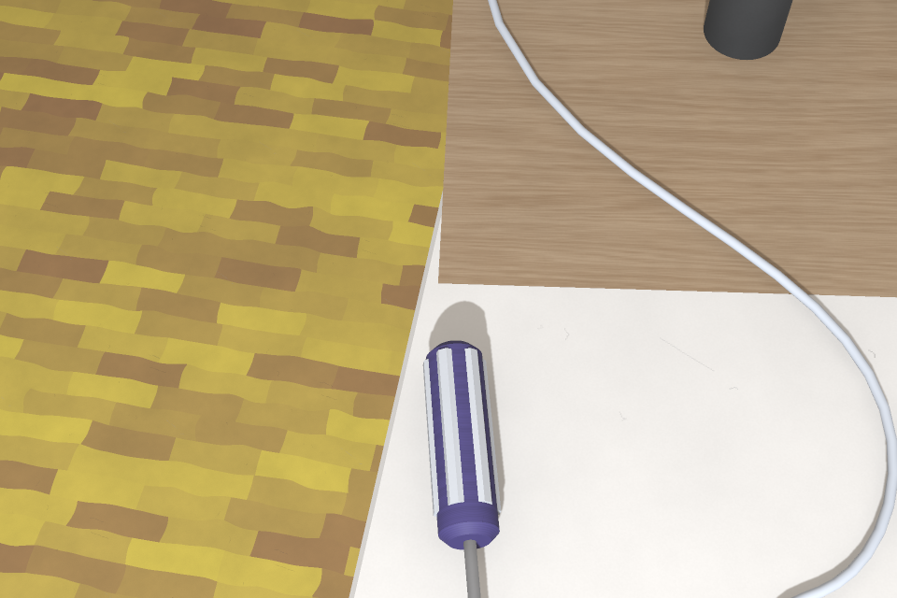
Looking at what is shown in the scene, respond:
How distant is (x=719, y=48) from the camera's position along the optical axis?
1.701ft

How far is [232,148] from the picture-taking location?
4.690ft

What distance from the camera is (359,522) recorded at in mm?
1178

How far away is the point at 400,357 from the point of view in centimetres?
127.6

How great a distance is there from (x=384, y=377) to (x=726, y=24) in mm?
804

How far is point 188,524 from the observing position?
46.36 inches

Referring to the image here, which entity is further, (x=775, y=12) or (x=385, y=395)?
(x=385, y=395)

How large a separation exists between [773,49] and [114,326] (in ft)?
3.076

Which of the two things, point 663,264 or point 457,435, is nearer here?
point 457,435

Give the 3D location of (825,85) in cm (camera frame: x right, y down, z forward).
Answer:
(16.1, -9.1, 51.2)

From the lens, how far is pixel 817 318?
451 mm

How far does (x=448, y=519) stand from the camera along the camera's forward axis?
38.9cm

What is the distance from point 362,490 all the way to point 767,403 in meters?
0.805

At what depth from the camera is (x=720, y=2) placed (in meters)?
0.502

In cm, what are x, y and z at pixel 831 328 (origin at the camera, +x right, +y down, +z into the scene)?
(14.2, 1.1, 44.5)

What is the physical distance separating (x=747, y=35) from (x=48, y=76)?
1.179 meters

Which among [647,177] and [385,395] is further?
[385,395]

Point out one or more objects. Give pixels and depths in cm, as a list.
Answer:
- screwdriver (462, 451): 39.9 cm
